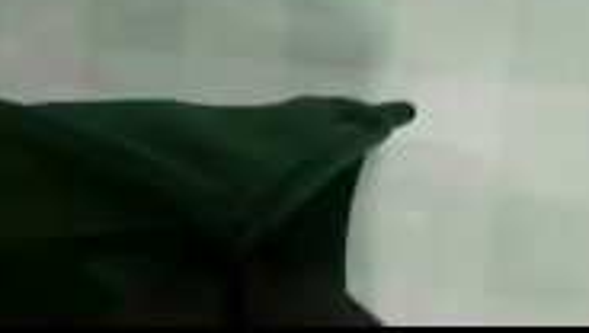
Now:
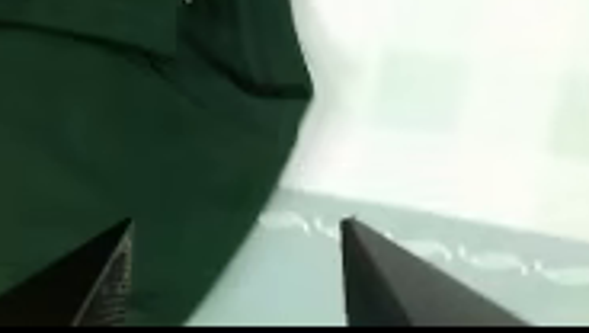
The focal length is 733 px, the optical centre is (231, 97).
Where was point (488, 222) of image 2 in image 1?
out of view
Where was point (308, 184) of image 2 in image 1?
out of view
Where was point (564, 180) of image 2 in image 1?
out of view
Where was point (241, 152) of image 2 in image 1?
out of view
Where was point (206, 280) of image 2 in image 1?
out of view
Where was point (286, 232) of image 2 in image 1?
out of view
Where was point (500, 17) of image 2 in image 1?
out of view
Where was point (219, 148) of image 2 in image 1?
out of view
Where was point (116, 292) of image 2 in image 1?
on the gripper
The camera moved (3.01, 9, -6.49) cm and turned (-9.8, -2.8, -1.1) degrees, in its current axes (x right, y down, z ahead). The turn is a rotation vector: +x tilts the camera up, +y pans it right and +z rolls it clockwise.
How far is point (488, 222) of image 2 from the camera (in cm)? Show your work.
Match in image 1: out of view, so can't triangulate
Depth by eye ≈ 36.4 cm
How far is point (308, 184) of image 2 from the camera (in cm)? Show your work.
Match in image 1: out of view, so can't triangulate
Depth by eye ≈ 38.5 cm
